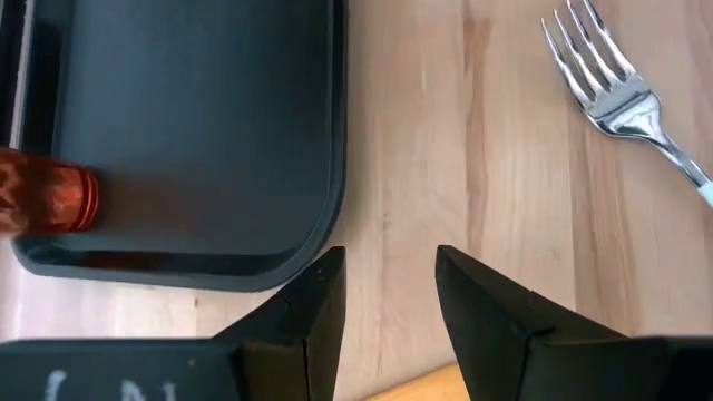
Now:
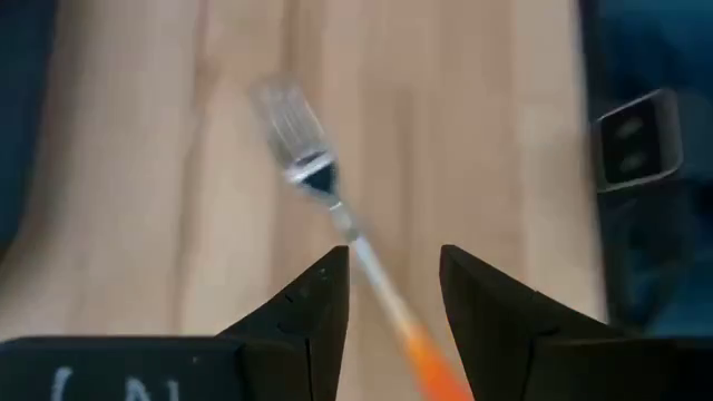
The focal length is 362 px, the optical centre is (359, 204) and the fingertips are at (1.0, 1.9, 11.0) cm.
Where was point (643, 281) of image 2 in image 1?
out of view
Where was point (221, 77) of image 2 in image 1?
[491, 25]
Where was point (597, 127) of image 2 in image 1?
out of view
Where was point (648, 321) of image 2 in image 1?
out of view
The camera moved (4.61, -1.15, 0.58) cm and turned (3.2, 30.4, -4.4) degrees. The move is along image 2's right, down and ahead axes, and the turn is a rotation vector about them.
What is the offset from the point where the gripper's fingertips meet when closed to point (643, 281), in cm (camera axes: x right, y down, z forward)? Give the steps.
Match in image 1: out of view, so can't triangulate
Estimated depth ~ 19.7 cm
Right of the camera ~ 15.7 cm
Down from the camera ~ 4.2 cm
Offset = (right, down, depth) - fingertips = (15.7, 4.2, 19.7) - (1.0, 1.9, 11.0) = (14.7, 2.3, 8.7) cm
Between the fingers? no
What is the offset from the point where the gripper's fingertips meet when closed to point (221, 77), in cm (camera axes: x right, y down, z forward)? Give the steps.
Match in image 1: (491, 25)
Lens distortion: small
Without the rotation = (491, 25) rotated by (-3.2, -30.4, 4.4) degrees = (304, 61)
Disparity in x = 304 - 221 = 83 px
Pixels from centre = 304 - 359 = -55 px
Depth = (focal length * move right - pixels from centre * move ahead) / disparity = (362 * 4.61 - (-55) * 0.58) / 83 = (1668.82 - (-31.9)) / 83 = 1700.72 / 83 = 20.5 cm
Right of the camera = (x - centre x) * depth / focal length = (221 - 359) * 20.5 / 362 = -7.8 cm
Down from the camera = (y - centre y) * depth / focal length = (77 - 204) * 20.5 / 362 = -7.2 cm
Offset = (right, down, depth) - fingertips = (-7.8, -7.2, 20.5) - (1.0, 1.9, 11.0) = (-8.8, -9.1, 9.5) cm
Between the fingers? no
